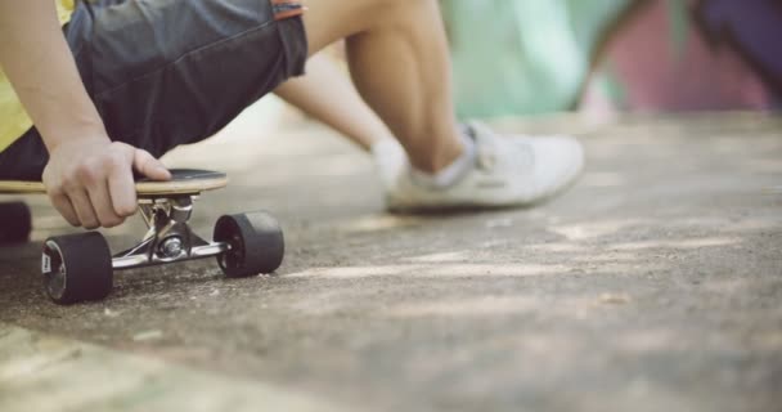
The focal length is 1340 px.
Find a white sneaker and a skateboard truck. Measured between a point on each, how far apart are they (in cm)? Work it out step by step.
White sneaker: pixel (489, 173), depth ≈ 173.0 cm
Skateboard truck: pixel (167, 236), depth ≈ 133.7 cm
Gap across the image ≈ 35.6 cm
Depth gap = 173.0 - 133.7 = 39.3 cm
Distance = √(gap across the image² + depth gap²) = √(35.6² + 39.3²) = 53.0 cm
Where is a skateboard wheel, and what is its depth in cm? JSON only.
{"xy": [77, 268], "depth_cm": 128.1}
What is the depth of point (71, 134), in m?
1.251
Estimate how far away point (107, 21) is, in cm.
137.0
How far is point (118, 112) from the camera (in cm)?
135.6
